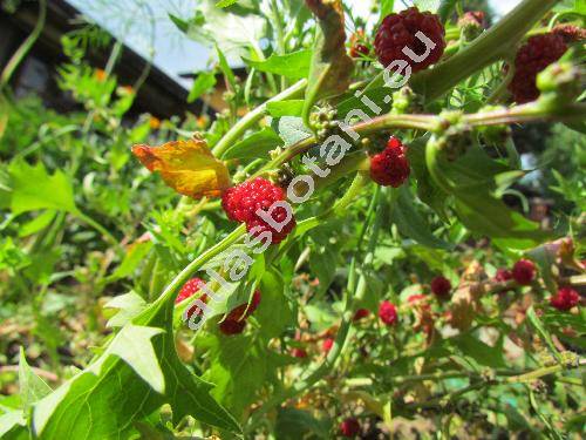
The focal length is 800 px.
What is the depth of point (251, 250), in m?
0.154
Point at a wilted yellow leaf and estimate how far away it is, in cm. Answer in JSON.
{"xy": [186, 167], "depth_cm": 15.4}
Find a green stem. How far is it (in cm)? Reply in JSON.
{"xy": [199, 264], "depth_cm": 15.1}
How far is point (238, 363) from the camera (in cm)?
19.5
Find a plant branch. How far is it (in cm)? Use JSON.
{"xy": [256, 117], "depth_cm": 19.3}
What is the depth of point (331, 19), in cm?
12.9
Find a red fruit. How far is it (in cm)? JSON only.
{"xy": [256, 202], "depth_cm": 14.6}
